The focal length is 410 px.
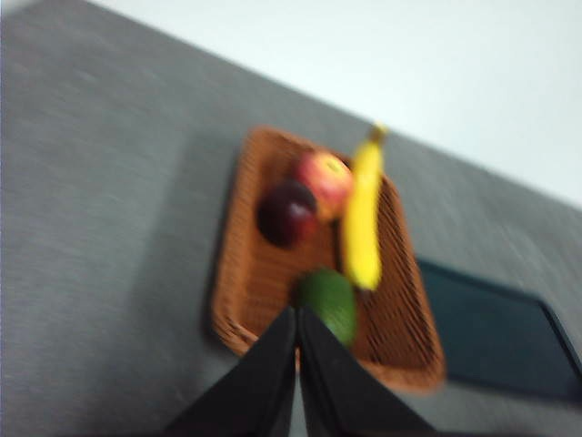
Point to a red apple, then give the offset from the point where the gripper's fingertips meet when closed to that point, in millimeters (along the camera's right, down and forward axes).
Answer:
[323, 180], offset (26, -70, 312)

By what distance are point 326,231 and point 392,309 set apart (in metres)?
0.12

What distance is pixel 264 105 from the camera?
25.76 inches

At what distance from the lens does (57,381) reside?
0.887 ft

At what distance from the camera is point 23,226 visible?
0.33 meters

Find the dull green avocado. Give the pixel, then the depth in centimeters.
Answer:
(328,302), 33.3 centimeters

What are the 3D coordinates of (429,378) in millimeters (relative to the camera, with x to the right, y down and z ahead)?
(101, 122, 318)

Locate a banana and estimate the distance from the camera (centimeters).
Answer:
(361, 218), 45.4 centimeters

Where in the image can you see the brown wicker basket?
(241, 306)

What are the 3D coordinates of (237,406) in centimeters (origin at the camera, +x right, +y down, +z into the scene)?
(-1.1, 3.3, 7.3)

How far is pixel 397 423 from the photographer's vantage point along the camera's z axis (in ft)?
0.22

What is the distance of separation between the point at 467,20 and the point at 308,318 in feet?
2.35

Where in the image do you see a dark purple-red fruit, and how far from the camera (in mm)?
(286,212), 395 mm

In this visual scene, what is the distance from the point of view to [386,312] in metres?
0.40

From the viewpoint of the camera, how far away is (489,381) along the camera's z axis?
1.420 ft

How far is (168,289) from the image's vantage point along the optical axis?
0.35m

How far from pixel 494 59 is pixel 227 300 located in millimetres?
669

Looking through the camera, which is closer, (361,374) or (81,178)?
(361,374)

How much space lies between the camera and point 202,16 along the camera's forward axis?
2.169ft

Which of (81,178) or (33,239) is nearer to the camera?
(33,239)

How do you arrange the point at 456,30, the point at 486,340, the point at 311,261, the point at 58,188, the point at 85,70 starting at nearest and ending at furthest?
the point at 58,188, the point at 311,261, the point at 486,340, the point at 85,70, the point at 456,30

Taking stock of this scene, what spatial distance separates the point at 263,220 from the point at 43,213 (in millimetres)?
191
